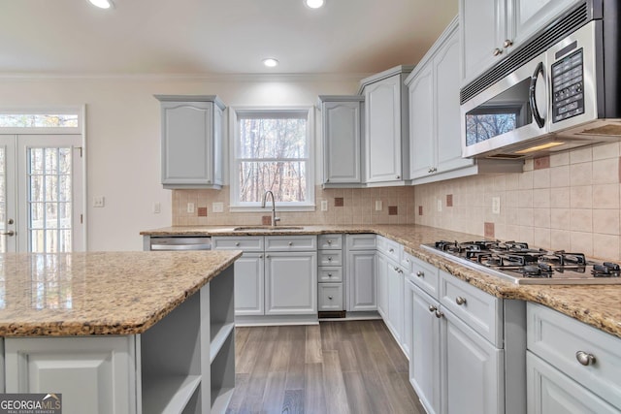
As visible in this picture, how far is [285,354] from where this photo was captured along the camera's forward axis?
226 centimetres

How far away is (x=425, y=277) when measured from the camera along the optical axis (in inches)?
60.4

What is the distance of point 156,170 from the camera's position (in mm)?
3428

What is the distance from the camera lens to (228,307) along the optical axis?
164cm

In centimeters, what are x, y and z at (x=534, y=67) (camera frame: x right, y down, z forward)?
(82, -51, 109)

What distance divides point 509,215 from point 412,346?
98cm

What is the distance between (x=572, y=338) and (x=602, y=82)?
0.72 metres

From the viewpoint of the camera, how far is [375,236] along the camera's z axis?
284 cm

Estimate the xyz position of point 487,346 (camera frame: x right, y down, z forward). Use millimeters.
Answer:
(586, 462, 989)

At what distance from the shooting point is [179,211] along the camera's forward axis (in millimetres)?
3404

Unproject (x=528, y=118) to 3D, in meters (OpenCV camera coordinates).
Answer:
(0.85, -0.34, 1.16)

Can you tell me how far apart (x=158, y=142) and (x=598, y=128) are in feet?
12.0

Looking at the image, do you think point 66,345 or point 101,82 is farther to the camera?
point 101,82

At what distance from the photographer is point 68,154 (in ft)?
11.1

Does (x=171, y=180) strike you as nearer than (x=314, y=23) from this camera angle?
No

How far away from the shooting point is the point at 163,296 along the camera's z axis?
82 centimetres

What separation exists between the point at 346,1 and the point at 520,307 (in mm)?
2258

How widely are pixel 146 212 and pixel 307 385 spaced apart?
265 centimetres

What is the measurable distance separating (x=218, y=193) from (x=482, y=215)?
2.63 metres

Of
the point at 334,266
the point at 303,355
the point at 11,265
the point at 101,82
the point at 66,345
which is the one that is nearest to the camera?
the point at 66,345

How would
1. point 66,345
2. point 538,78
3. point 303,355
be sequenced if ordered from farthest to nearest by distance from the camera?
point 303,355 → point 538,78 → point 66,345

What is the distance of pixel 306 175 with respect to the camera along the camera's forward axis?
349 centimetres

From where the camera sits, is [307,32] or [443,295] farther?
[307,32]
